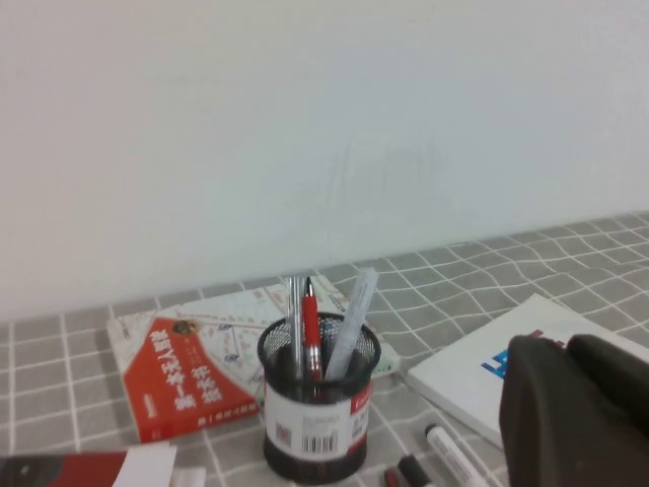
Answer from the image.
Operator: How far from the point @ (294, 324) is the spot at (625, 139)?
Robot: 0.637 m
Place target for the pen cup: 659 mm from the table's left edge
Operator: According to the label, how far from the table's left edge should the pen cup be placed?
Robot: The label says the pen cup should go 659 mm from the table's left edge.
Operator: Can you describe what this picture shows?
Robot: A black mesh cup holding pens stands on a grey surface with a grid of light lines, with books and loose pens around it and a plain pale wall behind.
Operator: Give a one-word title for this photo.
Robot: Stationery
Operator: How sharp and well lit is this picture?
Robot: The light is soft and even, but the picture is slightly blurry.
